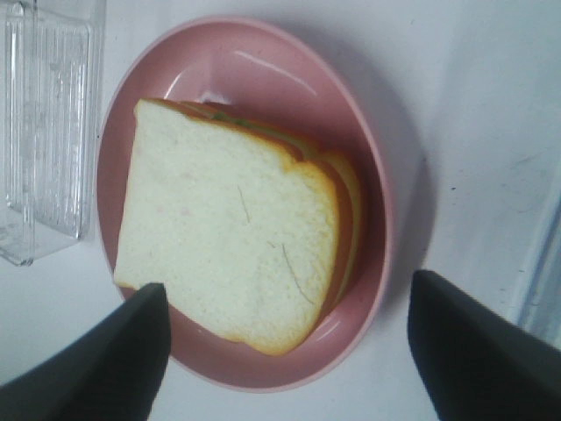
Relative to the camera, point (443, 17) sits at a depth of 198 millimetres.
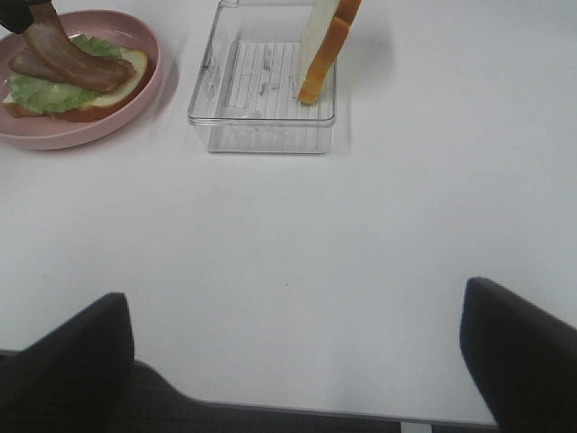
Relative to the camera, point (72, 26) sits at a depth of 531 millimetres.
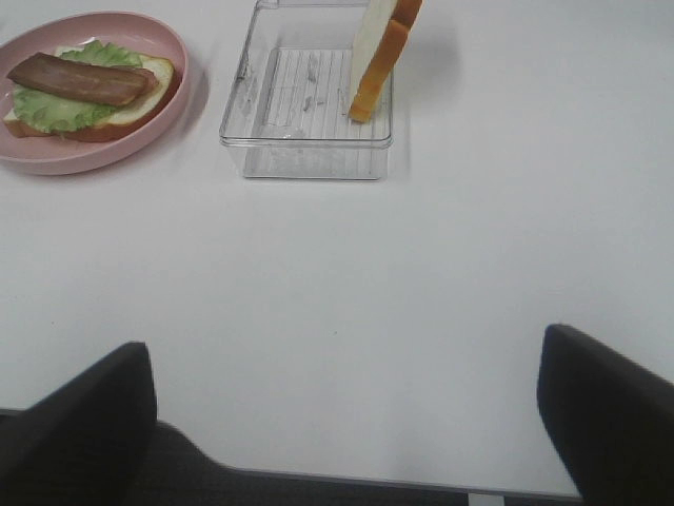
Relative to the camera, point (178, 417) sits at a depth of 320 millimetres.
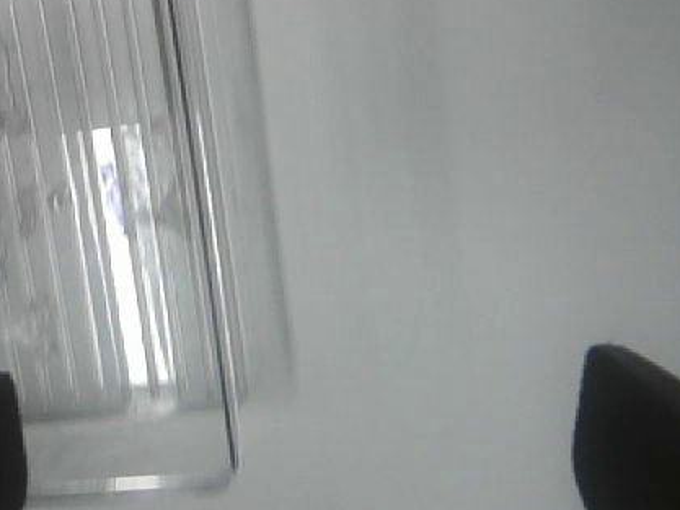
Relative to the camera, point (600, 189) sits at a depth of 302 millimetres.
